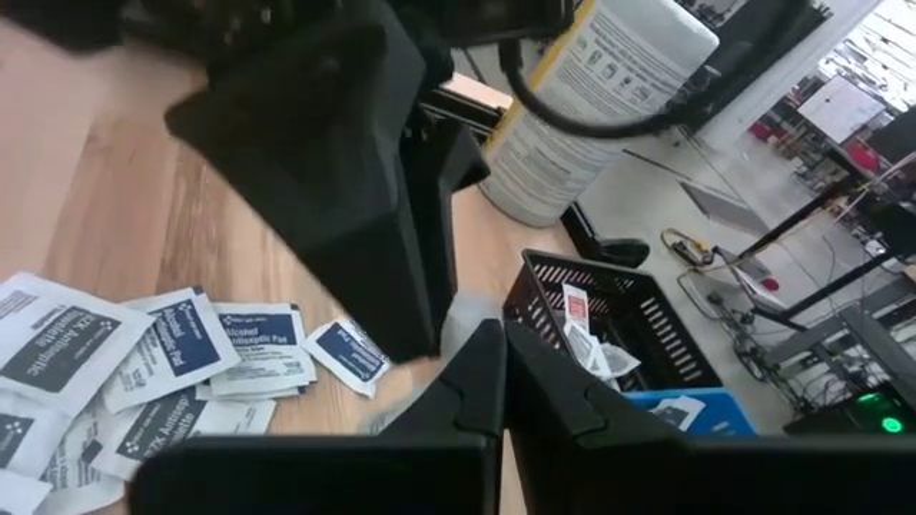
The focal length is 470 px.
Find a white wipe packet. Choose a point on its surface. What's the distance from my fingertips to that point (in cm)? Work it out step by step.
Where the fingertips would meet: at (503, 338), depth ≈ 10.9 cm
White wipe packet: at (341, 348), depth ≈ 25.5 cm
Forward = object depth - fingertip depth = 25.5 - 10.9 = 14.6 cm
Right of the fingertips ≈ -7.5 cm
Down from the fingertips ≈ 3.1 cm
Distance = √(forward² + right² + down²) = √(14.6² + (-7.5)² + 3.1²) = 16.7 cm
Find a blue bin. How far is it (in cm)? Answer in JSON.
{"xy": [720, 421], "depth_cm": 32.9}
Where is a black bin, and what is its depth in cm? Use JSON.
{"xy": [634, 322], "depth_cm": 40.3}
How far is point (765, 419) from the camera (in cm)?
225.0
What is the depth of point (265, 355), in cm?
22.8
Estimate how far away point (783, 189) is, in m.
4.458
